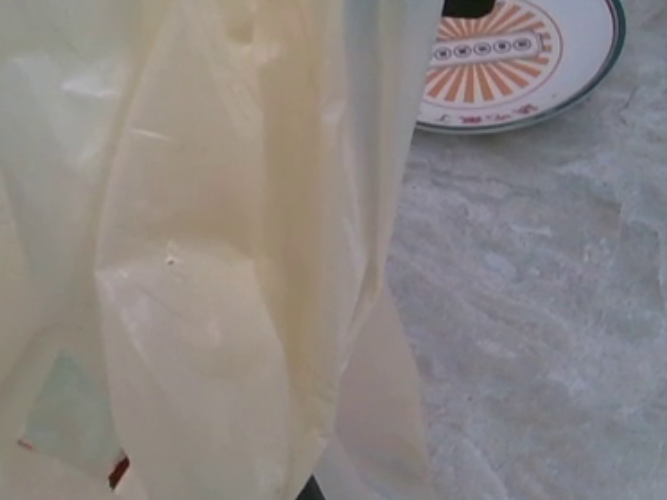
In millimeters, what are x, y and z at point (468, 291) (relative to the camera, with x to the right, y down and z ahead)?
(80, 24, 432)

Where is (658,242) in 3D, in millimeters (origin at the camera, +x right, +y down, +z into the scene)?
(189, -4, 432)

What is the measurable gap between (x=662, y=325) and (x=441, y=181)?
0.156 m

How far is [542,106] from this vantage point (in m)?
0.484

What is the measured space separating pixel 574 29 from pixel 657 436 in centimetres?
29.1

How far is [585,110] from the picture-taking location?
49.3 cm

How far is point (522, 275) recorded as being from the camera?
43.3 centimetres

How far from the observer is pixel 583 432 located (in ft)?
1.244

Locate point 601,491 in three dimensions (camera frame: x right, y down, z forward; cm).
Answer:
(13.1, 11.9, 36.2)

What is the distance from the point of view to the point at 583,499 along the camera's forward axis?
0.362 metres

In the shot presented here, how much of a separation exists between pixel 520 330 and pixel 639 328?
0.203 ft

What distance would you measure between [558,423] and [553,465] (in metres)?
0.022

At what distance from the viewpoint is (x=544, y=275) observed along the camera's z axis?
0.431 metres

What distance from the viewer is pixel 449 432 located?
388 mm

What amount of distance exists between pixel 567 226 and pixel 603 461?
14.3cm

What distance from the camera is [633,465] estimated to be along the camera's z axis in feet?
1.205

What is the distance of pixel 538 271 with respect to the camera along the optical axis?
43.2cm
